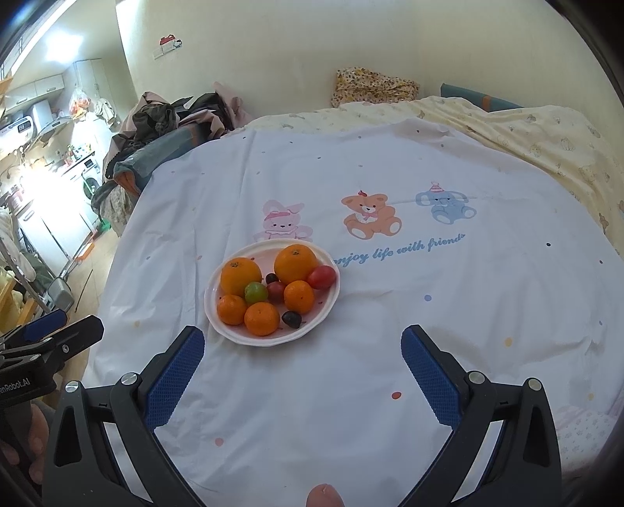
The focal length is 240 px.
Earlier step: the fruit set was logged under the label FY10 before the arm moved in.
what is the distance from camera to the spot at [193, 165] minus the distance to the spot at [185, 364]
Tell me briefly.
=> by 54.9 centimeters
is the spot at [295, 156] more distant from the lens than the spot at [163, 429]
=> yep
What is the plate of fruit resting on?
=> The plate of fruit is on a white sheet with cartoon animals printed on it.
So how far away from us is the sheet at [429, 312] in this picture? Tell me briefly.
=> Its depth is about 26.9 centimeters.
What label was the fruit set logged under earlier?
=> The fruit set was logged under the label FY10.
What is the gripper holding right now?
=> Nothing, it is open and empty.
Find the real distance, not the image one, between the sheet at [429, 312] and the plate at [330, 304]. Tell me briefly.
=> They're about 12.9 centimeters apart.
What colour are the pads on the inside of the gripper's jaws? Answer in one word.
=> Blue
